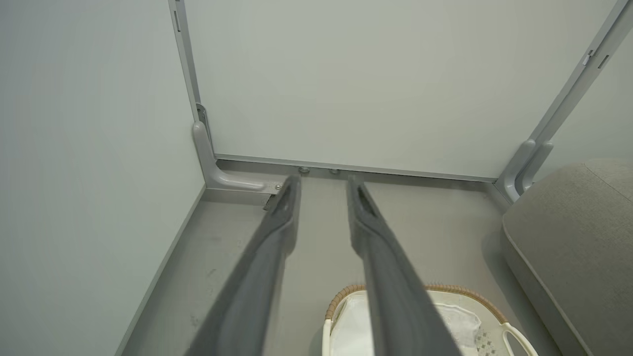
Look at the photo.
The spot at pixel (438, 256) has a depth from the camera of 62.8 cm.
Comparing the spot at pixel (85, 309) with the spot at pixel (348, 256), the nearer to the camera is the spot at pixel (85, 309).
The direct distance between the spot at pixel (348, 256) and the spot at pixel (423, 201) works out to 35.0 cm.
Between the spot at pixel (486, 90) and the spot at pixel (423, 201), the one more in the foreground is the spot at pixel (486, 90).
